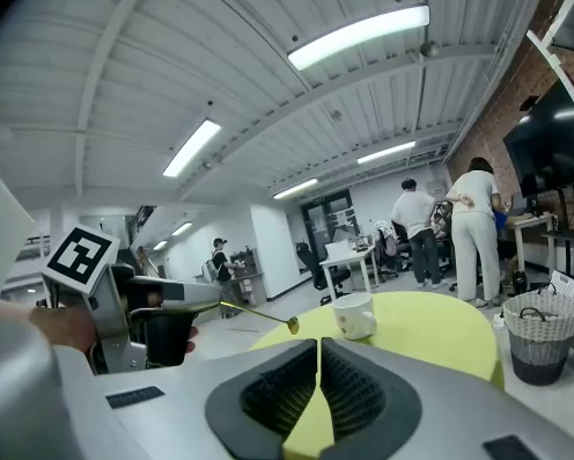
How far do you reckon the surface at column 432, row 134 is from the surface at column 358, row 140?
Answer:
1.84 meters.
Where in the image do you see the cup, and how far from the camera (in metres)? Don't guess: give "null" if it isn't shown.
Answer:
column 352, row 316, 0.36 meters
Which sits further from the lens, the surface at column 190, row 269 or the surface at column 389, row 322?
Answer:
The surface at column 190, row 269.
